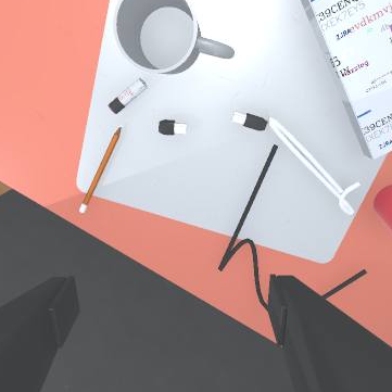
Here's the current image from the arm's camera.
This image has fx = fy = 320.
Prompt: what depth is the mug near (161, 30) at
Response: 0.361 metres, roughly.

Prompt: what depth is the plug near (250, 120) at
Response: 0.380 metres, roughly.

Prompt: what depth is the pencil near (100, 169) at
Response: 0.417 metres, roughly.

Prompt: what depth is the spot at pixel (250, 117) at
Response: 0.379 metres, roughly.

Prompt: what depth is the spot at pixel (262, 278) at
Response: 0.469 metres, roughly.

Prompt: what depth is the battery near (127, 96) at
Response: 0.377 metres, roughly.

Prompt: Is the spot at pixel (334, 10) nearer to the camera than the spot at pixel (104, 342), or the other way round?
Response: The spot at pixel (334, 10) is closer to the camera.

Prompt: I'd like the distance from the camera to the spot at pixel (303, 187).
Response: 0.418 metres.

